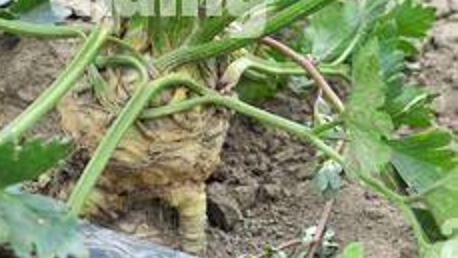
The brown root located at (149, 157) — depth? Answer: Around 1.285 meters
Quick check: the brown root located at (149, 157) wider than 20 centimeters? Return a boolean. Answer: False
